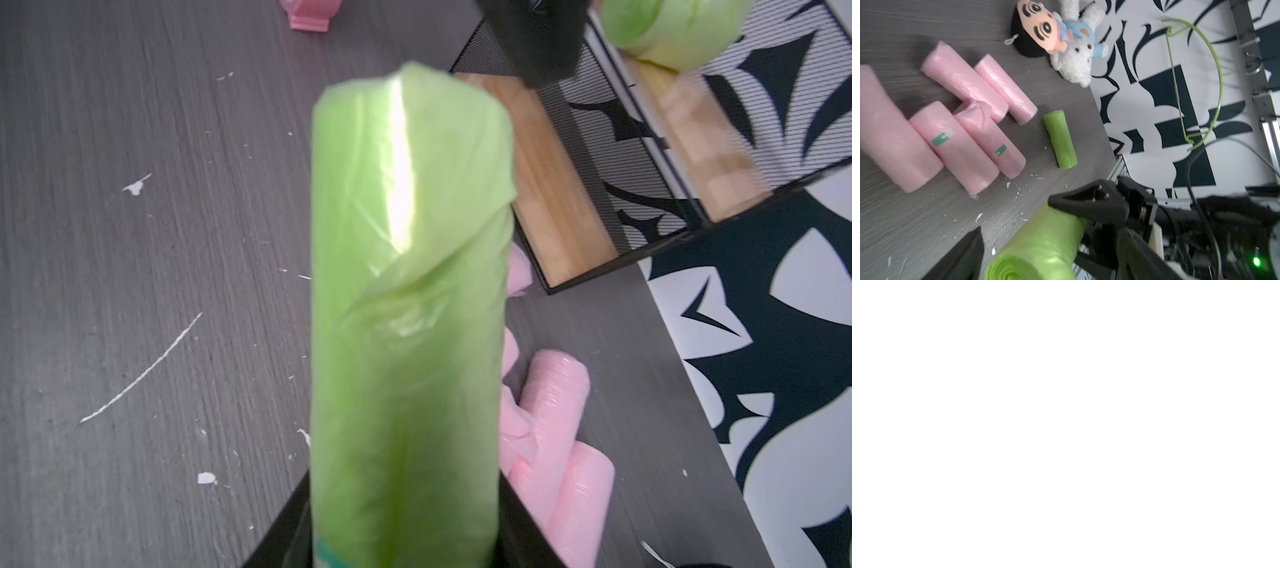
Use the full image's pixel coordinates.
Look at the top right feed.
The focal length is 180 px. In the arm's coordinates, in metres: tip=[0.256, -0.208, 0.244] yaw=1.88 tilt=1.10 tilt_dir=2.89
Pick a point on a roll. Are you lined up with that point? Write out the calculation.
Roll: at (1035, 259)
Spot straight below the gripper: (922, 227)
Offset right in the image ~ 0.015 m
Offset up in the image ~ -0.012 m
Image right, in the arm's axes = (cos(yaw), sin(yaw)) = (cos(1.88), sin(1.88)) = (-0.304, 0.953)
Image up, in the arm's axes = (-sin(yaw), cos(yaw)) = (-0.953, -0.304)
Move = offset right * image right + offset up * image up = 0.015 * (-0.304, 0.953) + (-0.012) * (-0.953, -0.304) = (0.007, 0.018) m
Goal = tip + move = (0.256, -0.208) + (0.007, 0.018) = (0.263, -0.190) m
Length of the move = sqrt(0.007**2 + 0.018**2) = 0.019 m
Lined up (within 0.02 m)? 0.019 < 0.02, so yes
